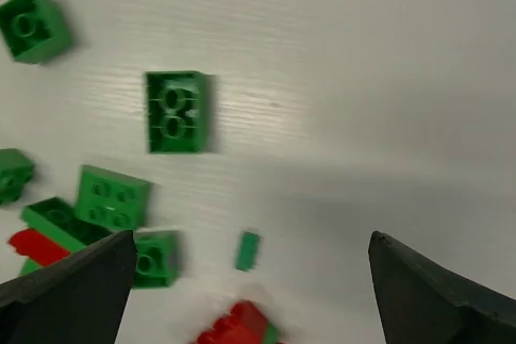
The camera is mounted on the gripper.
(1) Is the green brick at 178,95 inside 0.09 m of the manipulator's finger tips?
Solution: No
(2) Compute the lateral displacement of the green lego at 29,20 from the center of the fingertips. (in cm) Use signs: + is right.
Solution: -13.7
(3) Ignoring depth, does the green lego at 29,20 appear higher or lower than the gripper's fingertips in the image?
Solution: Higher
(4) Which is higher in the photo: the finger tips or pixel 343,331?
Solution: The finger tips
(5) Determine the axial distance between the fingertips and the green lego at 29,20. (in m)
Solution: 0.153
